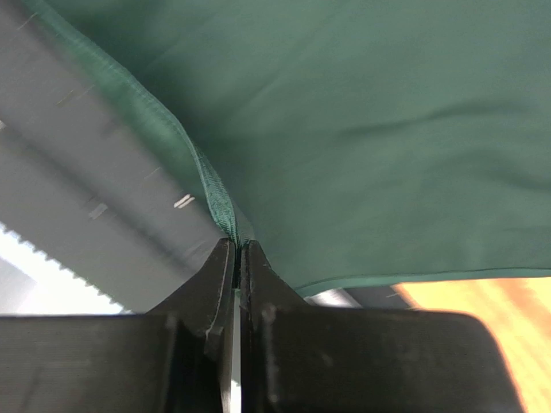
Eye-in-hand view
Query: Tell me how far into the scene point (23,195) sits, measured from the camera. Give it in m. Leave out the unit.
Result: 0.215
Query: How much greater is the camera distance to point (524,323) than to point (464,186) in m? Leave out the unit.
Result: 0.069
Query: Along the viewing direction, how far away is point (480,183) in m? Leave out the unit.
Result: 0.280
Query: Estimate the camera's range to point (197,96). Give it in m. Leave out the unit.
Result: 0.218
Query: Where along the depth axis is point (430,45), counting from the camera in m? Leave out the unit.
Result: 0.233
